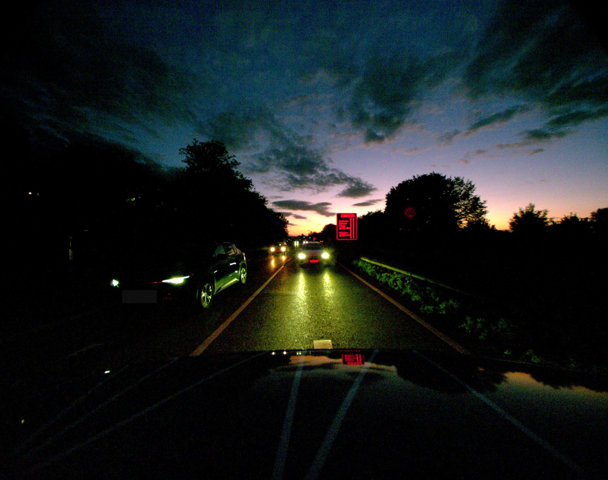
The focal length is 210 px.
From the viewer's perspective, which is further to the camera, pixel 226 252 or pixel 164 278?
pixel 226 252

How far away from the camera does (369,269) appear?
9220 mm

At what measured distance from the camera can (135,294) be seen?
4045mm

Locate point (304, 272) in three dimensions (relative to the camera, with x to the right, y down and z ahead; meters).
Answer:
(-0.05, 1.57, 11.11)

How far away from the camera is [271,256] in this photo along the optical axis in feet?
76.2

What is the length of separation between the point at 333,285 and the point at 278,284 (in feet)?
6.91

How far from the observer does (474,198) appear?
94.3 ft

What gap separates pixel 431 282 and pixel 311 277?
17.6 ft

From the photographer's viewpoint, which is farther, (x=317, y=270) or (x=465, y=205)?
(x=465, y=205)

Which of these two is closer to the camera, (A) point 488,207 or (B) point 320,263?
(B) point 320,263

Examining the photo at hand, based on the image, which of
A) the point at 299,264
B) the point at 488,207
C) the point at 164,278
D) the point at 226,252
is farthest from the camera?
the point at 488,207

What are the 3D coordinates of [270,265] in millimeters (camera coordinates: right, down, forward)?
(-2449, 1605, 14850)

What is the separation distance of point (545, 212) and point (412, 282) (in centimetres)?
3506

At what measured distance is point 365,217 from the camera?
60.9 meters

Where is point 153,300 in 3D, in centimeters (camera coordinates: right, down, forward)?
(-285, 109, 403)

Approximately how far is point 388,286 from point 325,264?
647 centimetres

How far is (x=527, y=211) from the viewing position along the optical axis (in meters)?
28.6

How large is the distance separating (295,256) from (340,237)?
7367 millimetres

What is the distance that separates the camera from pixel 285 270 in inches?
485

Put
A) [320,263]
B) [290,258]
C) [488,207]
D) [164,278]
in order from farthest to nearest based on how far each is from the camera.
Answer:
[488,207] > [290,258] > [320,263] > [164,278]

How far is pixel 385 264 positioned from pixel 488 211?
1101 inches

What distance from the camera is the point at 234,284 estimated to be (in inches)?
274

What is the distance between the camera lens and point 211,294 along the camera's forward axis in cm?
530
